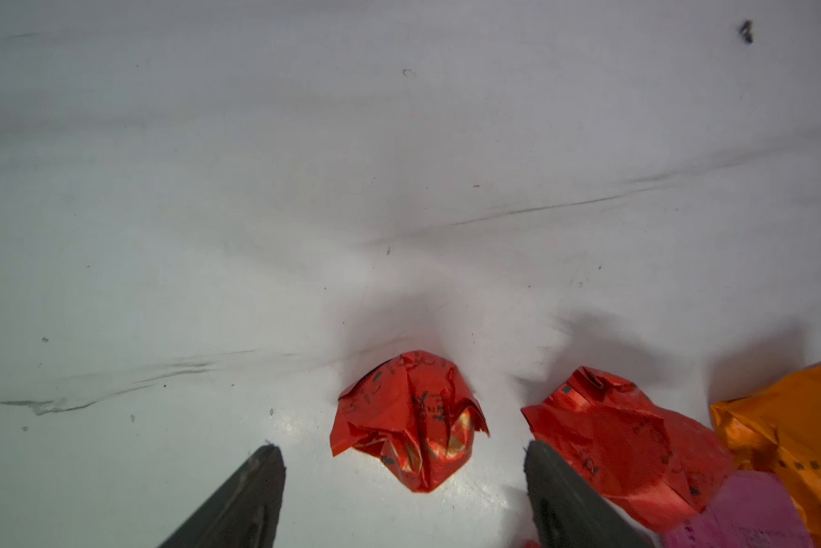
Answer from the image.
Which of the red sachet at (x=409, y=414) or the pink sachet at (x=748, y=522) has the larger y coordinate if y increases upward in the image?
the red sachet
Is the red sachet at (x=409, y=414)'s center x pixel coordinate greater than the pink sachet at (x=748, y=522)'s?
no
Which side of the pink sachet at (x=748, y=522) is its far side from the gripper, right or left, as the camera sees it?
right
